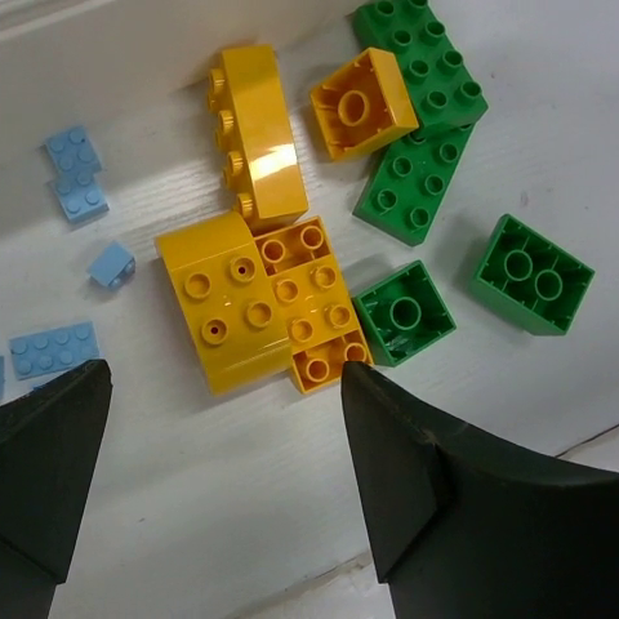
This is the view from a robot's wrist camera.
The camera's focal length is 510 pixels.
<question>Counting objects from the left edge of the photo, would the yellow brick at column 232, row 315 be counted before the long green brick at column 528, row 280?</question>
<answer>Yes</answer>
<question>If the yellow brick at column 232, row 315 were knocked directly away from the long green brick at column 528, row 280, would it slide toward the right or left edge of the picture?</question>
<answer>Left</answer>
